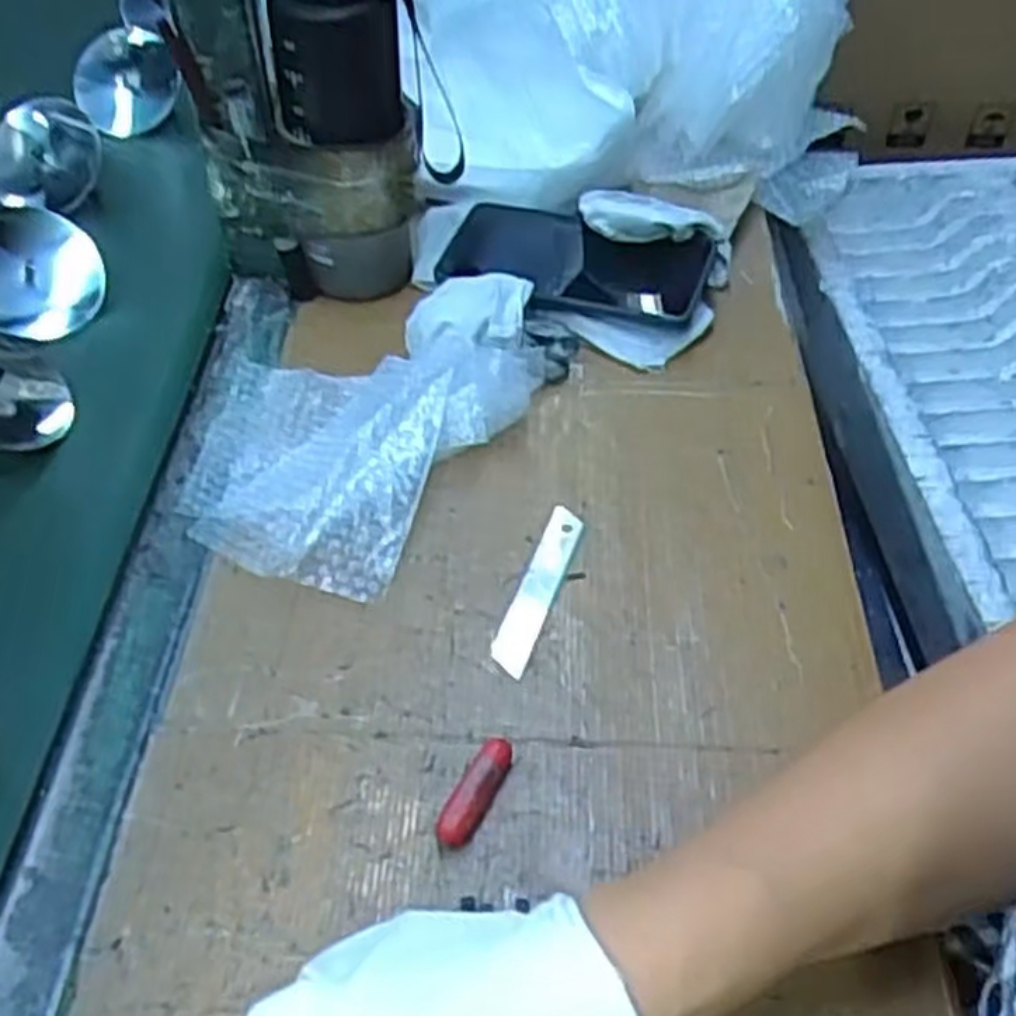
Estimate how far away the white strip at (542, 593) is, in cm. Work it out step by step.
Edges: (571, 512), (503, 670)
Physical span: about 8.2 cm
Span in the image = sqrt((571 - 503)^2 + (670 - 512)^2) = 172 px
Focal length: about 1060 px
Distance from the camera = focal length * physical span / span in the image = 1060 * 8.2 / 172 = 50.5 cm
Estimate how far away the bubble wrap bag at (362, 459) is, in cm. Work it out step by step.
Edges: (497, 276), (259, 576)
Physical span: about 20.8 cm
Span in the image = sqrt((497 - 259)^2 + (576 - 276)^2) = 383 px
Distance from the camera = focal length * physical span / span in the image = 1060 * 20.8 / 383 = 57.6 cm
